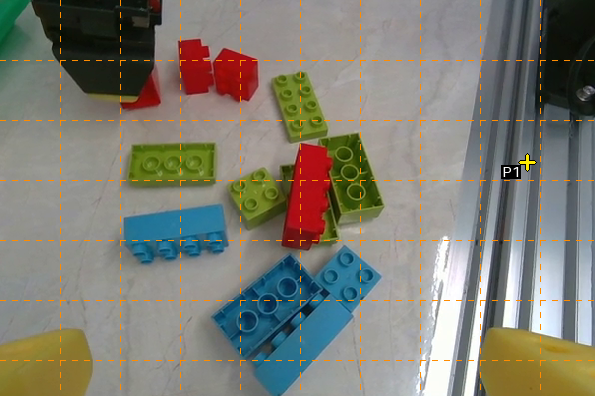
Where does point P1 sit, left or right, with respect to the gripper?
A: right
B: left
A
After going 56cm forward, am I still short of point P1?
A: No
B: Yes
A
